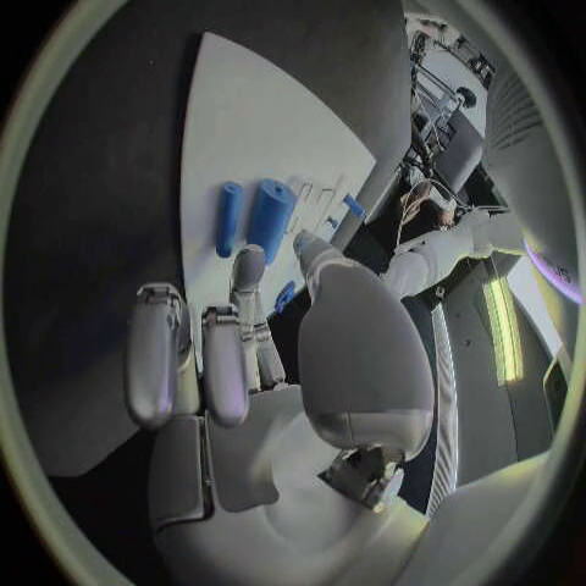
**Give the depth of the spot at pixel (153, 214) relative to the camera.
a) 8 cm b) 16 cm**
a) 8 cm

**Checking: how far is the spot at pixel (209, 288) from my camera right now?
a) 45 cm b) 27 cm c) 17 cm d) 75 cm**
c) 17 cm

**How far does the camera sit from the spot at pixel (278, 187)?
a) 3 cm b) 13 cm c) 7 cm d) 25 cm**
b) 13 cm

